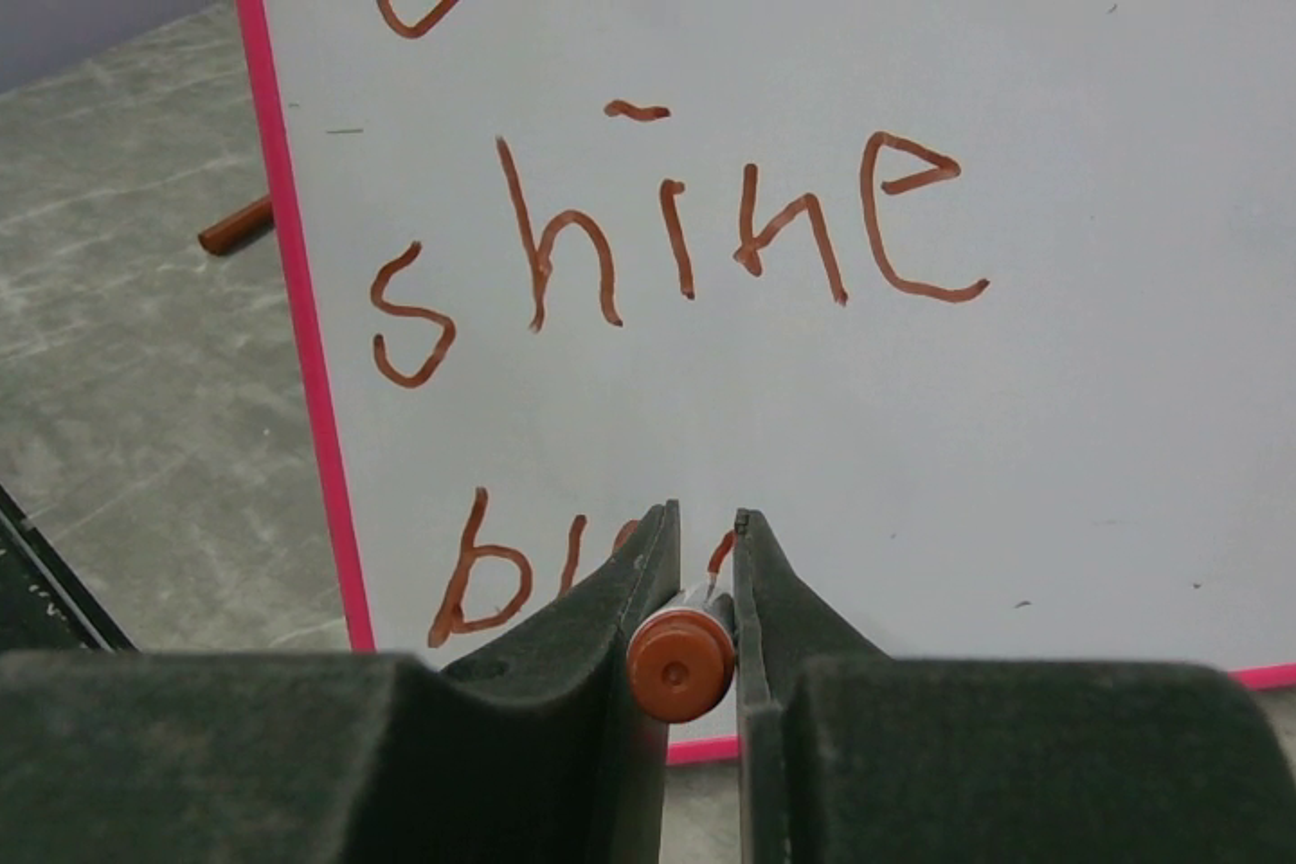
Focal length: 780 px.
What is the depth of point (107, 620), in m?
0.275
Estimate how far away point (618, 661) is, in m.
0.080
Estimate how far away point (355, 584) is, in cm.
20.9
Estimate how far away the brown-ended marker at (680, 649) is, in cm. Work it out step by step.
Actual size ≈ 1.3 cm
Edges: (678, 595), (683, 721)
Size in pixels = √((683 − 678)² + (721 − 595)²) = 126 px
Depth = focal length × actual size ÷ size in pixels = 780 × 1.3 ÷ 126 = 8.0 cm
